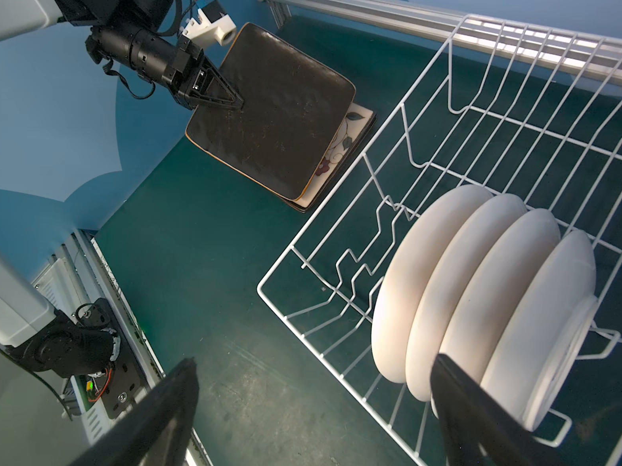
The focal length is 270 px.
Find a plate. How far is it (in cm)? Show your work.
Position in the image: (421, 250)
Opposite edges: (376, 366), (461, 186)
Apparent size = sqrt((461 - 376)^2 + (366 - 186)^2) = 199 px
Real size: about 16.3 cm
Distance from the camera = focal length * real size / apparent size = 270 * 16.3 / 199 = 22.1 cm
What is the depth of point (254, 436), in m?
0.356
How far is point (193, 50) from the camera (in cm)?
35.5
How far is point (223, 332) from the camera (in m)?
0.424
